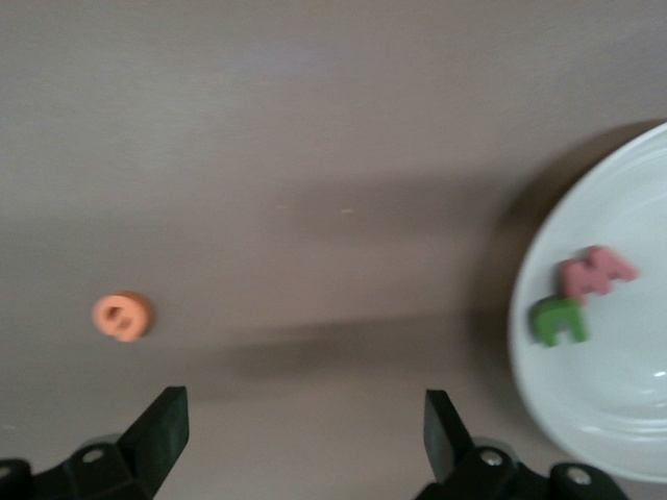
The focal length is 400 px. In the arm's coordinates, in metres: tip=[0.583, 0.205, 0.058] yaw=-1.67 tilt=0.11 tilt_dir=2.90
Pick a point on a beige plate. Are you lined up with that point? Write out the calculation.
Beige plate: at (616, 385)
Where the gripper would land: (317, 333)
Gap right in the image ≈ 0.169 m
Gap up in the image ≈ -0.032 m
Image right, in the arm's axes = (cos(yaw), sin(yaw)) = (cos(-1.67), sin(-1.67)) = (-0.099, -0.995)
Image up, in the arm's axes = (-sin(yaw), cos(yaw)) = (0.995, -0.099)
Move = gap right × image right + gap up × image up = 0.169 × (-0.099, -0.995) + (-0.032) × (0.995, -0.099) = (-0.049, -0.165) m
Target = tip + move = (0.583, 0.205) + (-0.049, -0.165) = (0.534, 0.040) m
Length of the move = √((-0.049)² + (-0.165)²) = 0.172 m
Lined up (within 0.02 m)? 0.172 ≥ 0.02, so no
